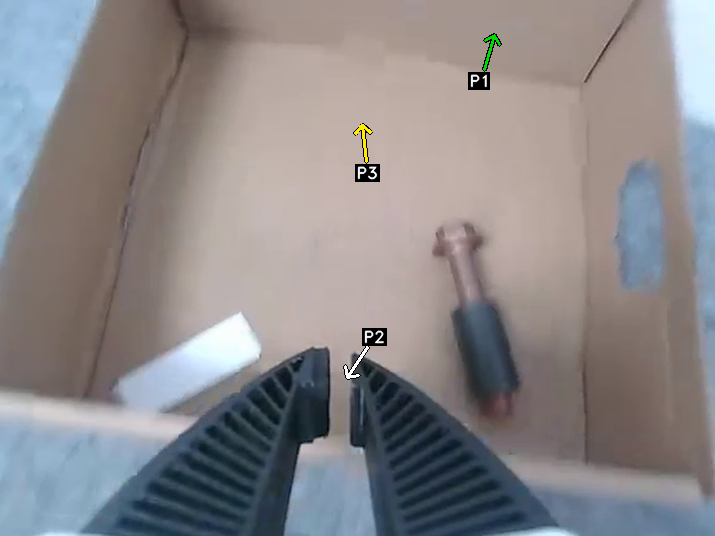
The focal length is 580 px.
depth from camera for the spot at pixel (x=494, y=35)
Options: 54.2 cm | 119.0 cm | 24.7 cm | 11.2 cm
24.7 cm

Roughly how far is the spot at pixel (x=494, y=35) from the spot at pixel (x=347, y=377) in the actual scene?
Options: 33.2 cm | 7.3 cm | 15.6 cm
15.6 cm

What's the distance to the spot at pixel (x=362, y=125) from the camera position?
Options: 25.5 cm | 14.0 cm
25.5 cm

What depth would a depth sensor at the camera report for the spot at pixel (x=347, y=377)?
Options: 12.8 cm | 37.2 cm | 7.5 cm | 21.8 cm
21.8 cm

